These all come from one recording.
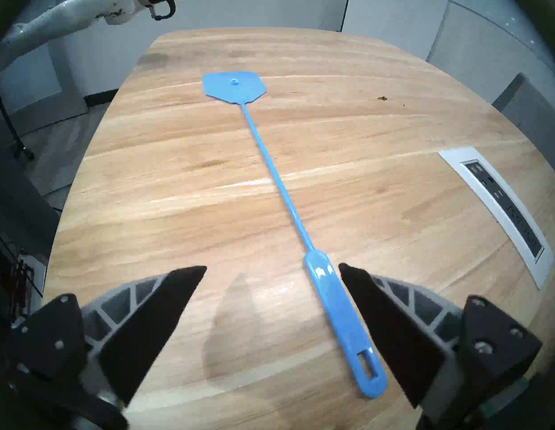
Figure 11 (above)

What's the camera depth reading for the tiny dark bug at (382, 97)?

406 millimetres

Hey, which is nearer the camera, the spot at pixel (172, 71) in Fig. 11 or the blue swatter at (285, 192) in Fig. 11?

the blue swatter at (285, 192) in Fig. 11

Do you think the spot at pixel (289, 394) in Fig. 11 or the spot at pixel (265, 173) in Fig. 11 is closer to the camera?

the spot at pixel (289, 394) in Fig. 11

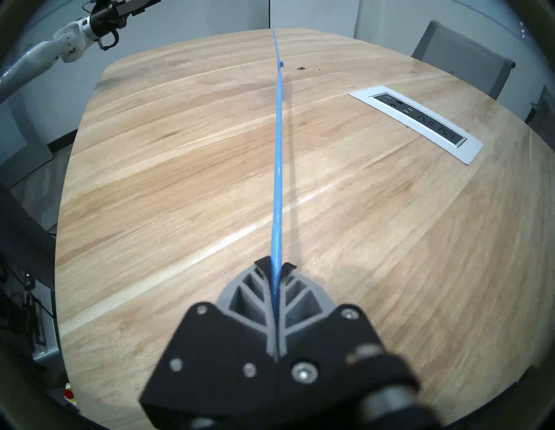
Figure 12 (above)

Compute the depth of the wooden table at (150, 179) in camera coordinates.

235 millimetres

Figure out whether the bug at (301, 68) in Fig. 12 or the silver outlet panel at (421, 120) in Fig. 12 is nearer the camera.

the silver outlet panel

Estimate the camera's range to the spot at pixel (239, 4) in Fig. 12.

1637 millimetres

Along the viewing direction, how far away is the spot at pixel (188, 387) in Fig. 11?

122 millimetres

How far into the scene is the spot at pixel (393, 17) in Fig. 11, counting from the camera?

1637 millimetres

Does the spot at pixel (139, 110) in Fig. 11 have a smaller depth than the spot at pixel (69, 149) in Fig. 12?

yes

